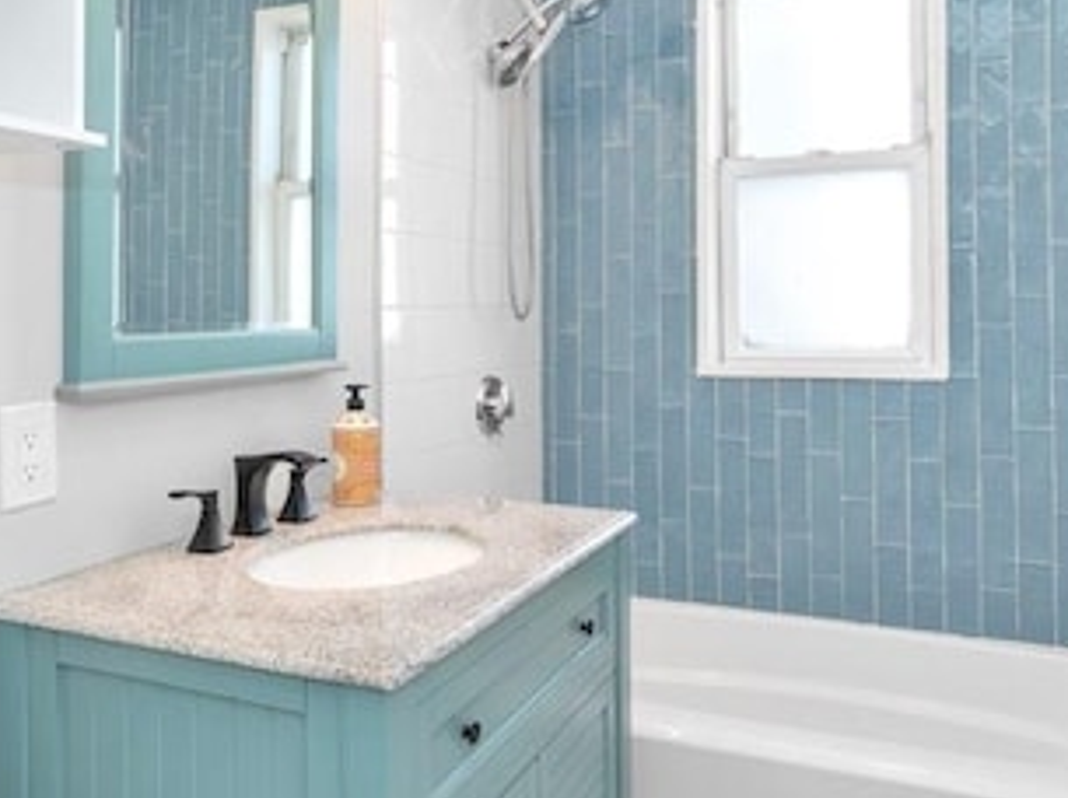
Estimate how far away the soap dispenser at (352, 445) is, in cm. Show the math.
Endpoints: (354, 382), (358, 508)
Physical size ≈ 22.9 cm
Size in pixels = √((358 - 354)² + (508 - 382)²) = 126 px
Focal length ≈ 980 px
Distance from the camera = focal length × physical size / size in pixels = 980 × 22.9 / 126 = 178.1 cm
